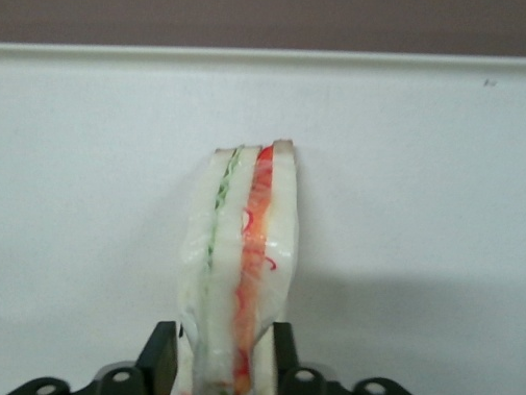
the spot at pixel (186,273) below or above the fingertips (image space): Above.
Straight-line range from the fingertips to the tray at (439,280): 0.134 m.
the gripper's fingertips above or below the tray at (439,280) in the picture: Below.
